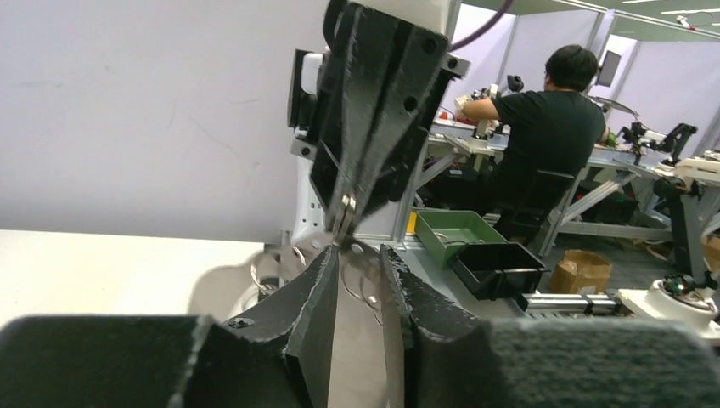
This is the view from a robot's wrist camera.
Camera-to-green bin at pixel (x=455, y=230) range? 41.8 in
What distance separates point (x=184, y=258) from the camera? 28.9 in
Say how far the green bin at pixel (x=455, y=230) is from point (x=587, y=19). 89.4 in
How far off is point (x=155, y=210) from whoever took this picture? 32.6 in
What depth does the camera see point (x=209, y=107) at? 30.1 in
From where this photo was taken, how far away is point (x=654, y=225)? 129.2 in
